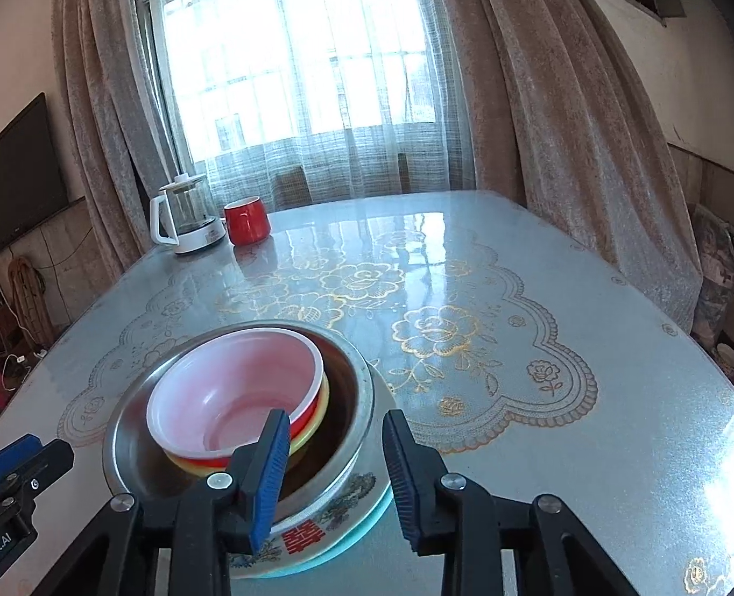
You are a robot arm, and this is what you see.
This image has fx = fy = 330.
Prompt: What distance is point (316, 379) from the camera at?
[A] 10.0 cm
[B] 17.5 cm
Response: B

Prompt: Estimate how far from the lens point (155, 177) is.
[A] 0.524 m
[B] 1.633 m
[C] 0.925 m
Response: C

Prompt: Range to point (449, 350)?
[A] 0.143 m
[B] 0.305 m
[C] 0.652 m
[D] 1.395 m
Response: B

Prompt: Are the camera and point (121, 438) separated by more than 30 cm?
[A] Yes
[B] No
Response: B

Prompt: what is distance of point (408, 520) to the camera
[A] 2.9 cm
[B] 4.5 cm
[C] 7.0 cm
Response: C

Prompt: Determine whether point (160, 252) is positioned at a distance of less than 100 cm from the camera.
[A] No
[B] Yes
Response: B

